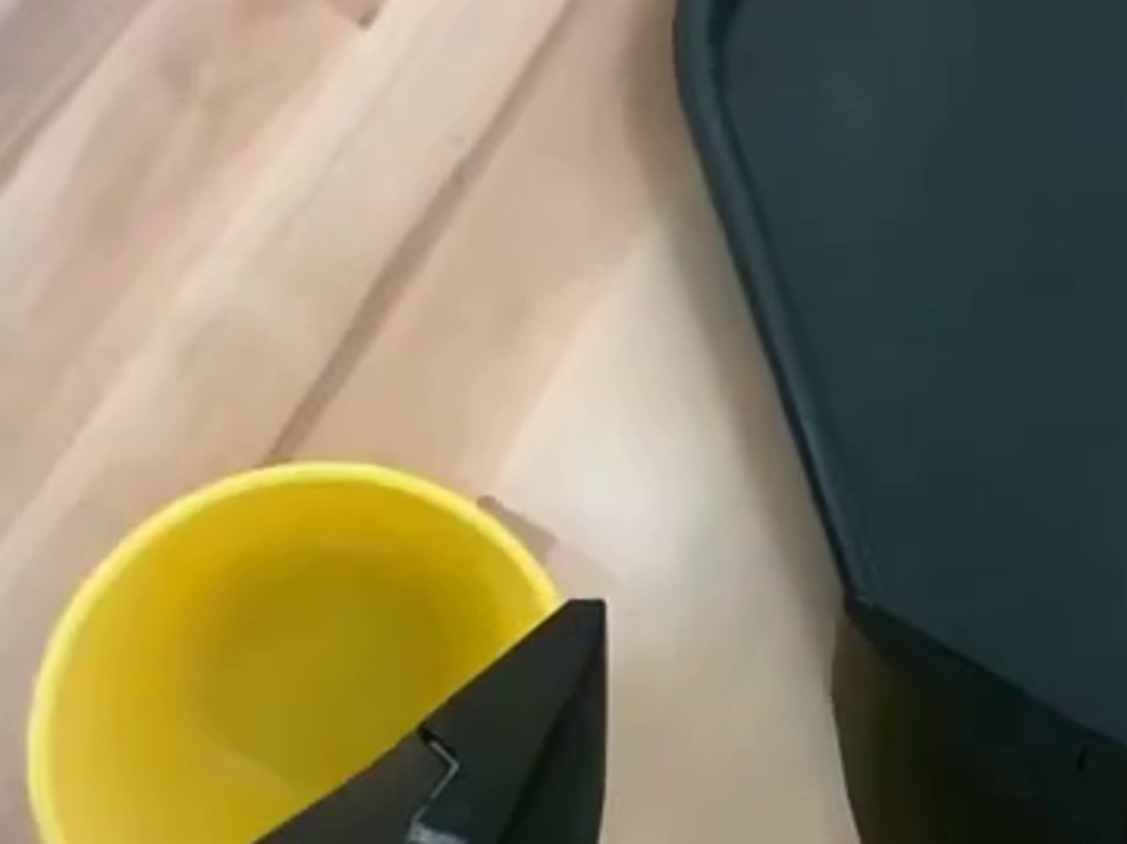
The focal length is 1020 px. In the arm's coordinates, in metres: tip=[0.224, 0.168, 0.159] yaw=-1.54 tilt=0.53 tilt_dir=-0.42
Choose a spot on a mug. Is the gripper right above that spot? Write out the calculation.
Mug: at (262, 663)
Spot straight below the gripper: (512, 614)
Error right in the picture ≈ -0.062 m
Error up in the picture ≈ -0.011 m
Picture right, in the arm's axes = (cos(yaw), sin(yaw)) = (cos(-1.54), sin(-1.54)) = (0.031, -1.000)
Picture up, in the arm's axes = (-sin(yaw), cos(yaw)) = (1.000, 0.031)
Move = error right × picture right + error up × picture up = -0.062 × (0.031, -1.000) + (-0.011) × (1.000, 0.031) = (-0.013, 0.062) m
Target = tip + move = (0.224, 0.168) + (-0.013, 0.062) = (0.211, 0.230) m
Distance to move = √((-0.013)² + 0.062²) = 0.063 m
Lined up (within 0.02 m)? 0.063 ≥ 0.02, so no
